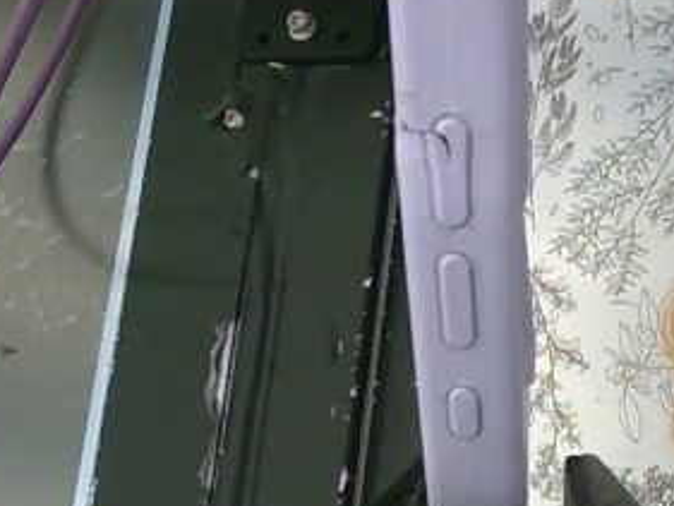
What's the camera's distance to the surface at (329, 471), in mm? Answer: 404
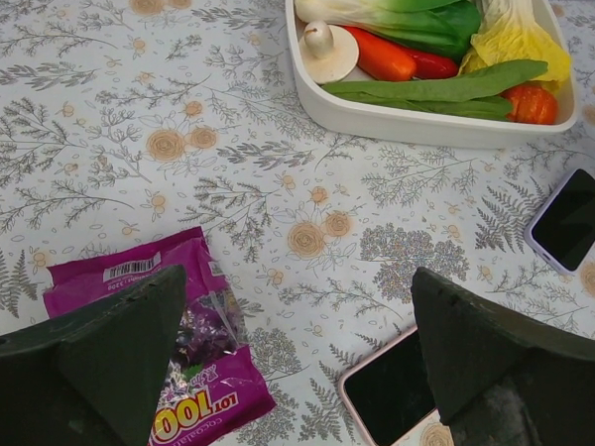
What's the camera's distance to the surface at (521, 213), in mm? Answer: 481
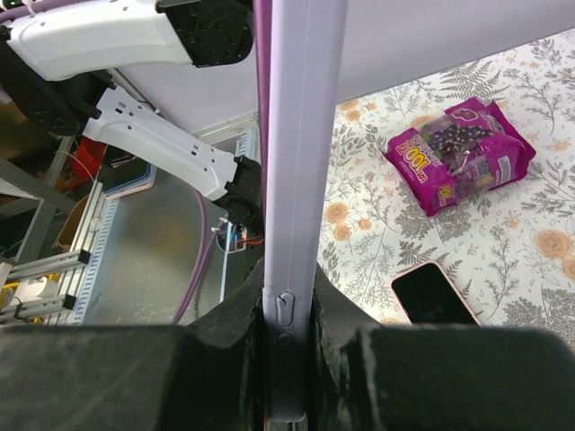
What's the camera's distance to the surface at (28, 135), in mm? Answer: 2576
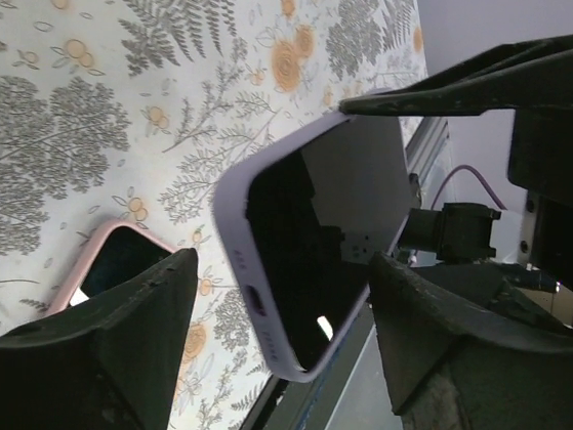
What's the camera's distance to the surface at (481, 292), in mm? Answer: 172
